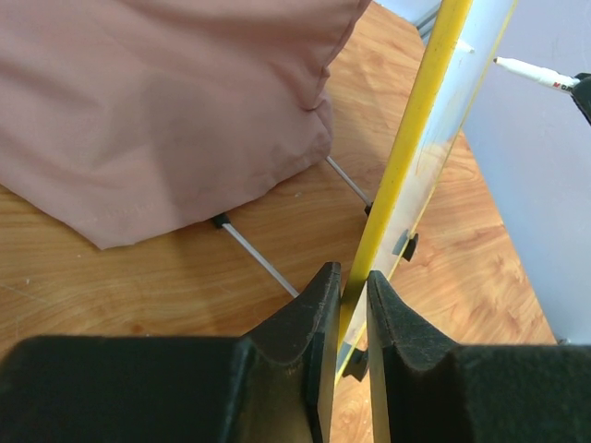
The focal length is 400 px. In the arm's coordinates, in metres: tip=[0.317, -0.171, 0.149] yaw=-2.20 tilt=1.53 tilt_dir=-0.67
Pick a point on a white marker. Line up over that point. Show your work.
White marker: pixel (538, 74)
Going straight down, the gripper lands at: (184, 357)
Gap right in the picture ≈ 0.087 m
Gap up in the picture ≈ 0.150 m
Picture right, in the arm's axes = (cos(yaw), sin(yaw)) = (cos(-2.20), sin(-2.20)) = (-0.589, -0.808)
Picture up, in the arm's axes = (-sin(yaw), cos(yaw)) = (0.808, -0.589)
Move = gap right · picture right + gap up · picture up = 0.087 · (-0.589, -0.808) + 0.150 · (0.808, -0.589) = (0.070, -0.159) m
New position = tip + move = (0.317, -0.171) + (0.070, -0.159) = (0.387, -0.330) m
Distance to move = √(0.070² + (-0.159)²) = 0.174 m
Lined up before moving (within 0.02 m)? 0.174 ≥ 0.02, so no
